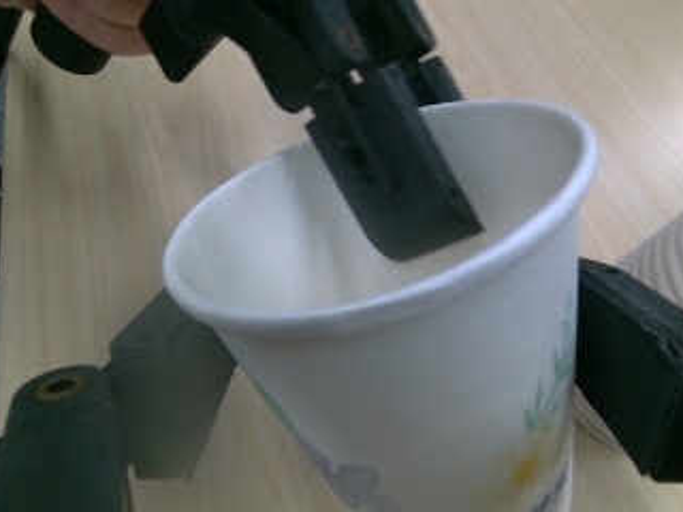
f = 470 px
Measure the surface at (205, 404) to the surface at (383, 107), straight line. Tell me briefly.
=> Roughly 5.8 centimeters.
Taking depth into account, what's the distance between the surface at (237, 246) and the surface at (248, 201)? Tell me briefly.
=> ~0.9 centimeters
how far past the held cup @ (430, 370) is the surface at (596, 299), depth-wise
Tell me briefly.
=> Something like 2.6 centimeters.
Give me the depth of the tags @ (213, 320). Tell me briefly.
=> I don't see any tags in this image.
